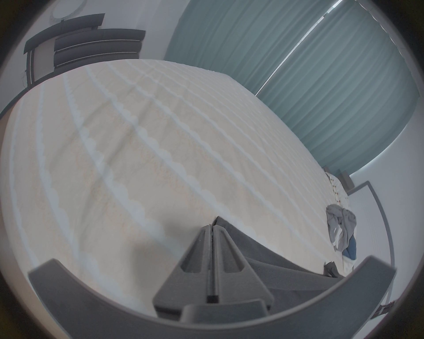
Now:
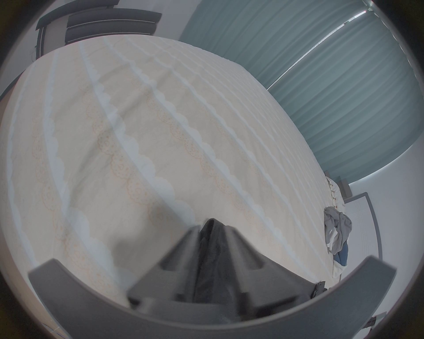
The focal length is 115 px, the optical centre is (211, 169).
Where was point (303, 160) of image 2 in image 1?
[298, 163]
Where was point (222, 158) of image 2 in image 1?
[208, 188]
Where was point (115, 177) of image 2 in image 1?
[112, 223]
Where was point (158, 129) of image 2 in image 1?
[143, 171]
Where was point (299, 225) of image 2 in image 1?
[298, 234]
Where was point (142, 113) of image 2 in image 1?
[127, 156]
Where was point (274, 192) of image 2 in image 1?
[266, 209]
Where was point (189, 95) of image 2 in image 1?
[172, 125]
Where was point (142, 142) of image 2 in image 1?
[130, 187]
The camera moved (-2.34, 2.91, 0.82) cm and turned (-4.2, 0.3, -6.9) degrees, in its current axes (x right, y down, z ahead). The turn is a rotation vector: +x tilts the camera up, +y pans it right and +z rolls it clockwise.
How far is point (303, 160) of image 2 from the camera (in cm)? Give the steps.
In image 1: (298, 163)
Lens distortion: too large to triangulate
Depth by eye ≈ 44.0 cm
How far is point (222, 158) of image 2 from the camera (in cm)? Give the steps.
In image 1: (208, 188)
Lens distortion: small
With the camera's turn undone = (208, 188) rotated by (4.2, -0.3, 6.9) degrees = (206, 179)
Disparity in y = 179 - 158 = 21 px
Pixels from centre = 179 - 169 = 10 px
Depth = (focal length * move down - pixels from centre * move ahead) / disparity = (115 * 2.91 - 10 * 0.82) / 21 = (334.65 - 8.2) / 21 = 326.45 / 21 = 15.5 cm
